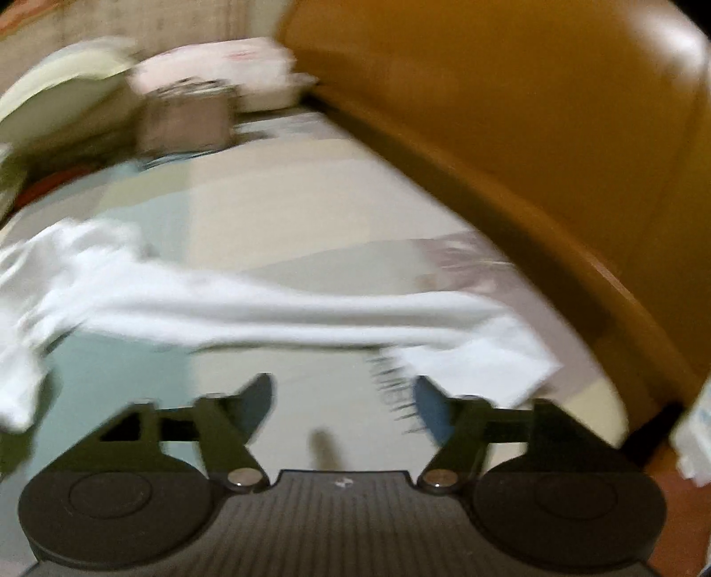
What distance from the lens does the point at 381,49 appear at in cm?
47.2

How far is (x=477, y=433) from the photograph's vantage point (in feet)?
0.252

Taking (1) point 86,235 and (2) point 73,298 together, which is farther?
(1) point 86,235

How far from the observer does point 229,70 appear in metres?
0.614

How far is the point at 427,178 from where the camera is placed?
0.428m

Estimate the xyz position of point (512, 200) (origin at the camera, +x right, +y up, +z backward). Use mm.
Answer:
(178, 111, -307)

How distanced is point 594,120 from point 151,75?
2.793 ft

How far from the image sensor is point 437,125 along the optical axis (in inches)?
15.70

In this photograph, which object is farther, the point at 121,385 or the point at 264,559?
the point at 121,385

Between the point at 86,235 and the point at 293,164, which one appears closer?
the point at 86,235

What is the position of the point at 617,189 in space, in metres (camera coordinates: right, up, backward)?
(0.237, 0.101, -0.201)

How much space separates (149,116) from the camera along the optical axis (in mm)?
497

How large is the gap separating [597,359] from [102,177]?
32.01 inches

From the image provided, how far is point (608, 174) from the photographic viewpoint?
0.672ft

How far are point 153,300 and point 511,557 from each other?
0.291m

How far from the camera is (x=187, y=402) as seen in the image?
207 millimetres

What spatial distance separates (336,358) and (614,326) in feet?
0.823

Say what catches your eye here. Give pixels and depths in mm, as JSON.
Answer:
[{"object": "bed", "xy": [311, 200], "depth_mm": 415}, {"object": "sleeve", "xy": [289, 311], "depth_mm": 239}]
